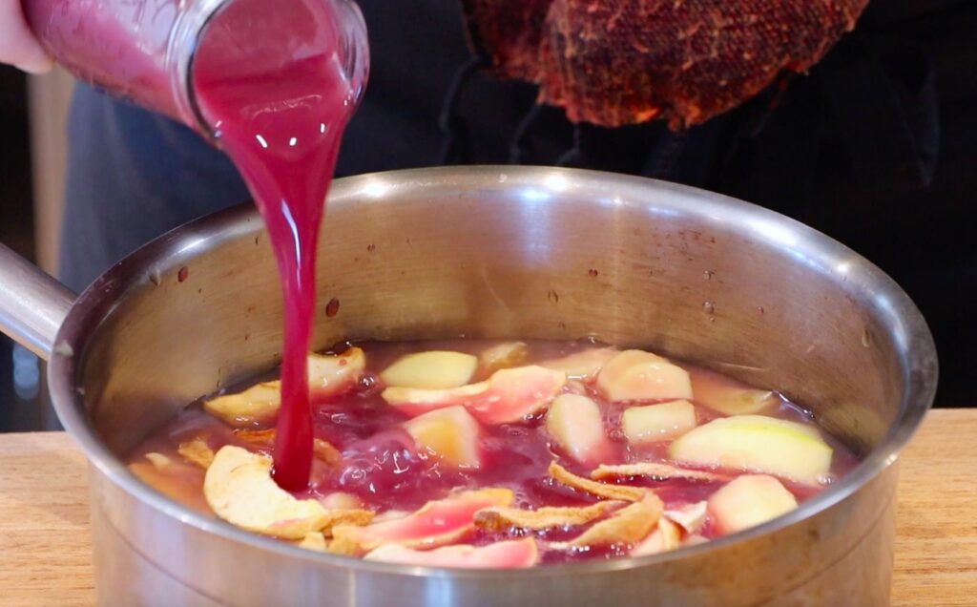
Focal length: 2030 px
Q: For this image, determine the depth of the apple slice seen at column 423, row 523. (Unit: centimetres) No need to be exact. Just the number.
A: 54
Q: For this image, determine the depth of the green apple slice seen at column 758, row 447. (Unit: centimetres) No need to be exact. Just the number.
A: 59
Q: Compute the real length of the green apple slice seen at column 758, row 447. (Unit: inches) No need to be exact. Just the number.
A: 2
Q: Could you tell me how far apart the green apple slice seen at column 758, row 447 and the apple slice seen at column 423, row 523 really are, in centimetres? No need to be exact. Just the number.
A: 11
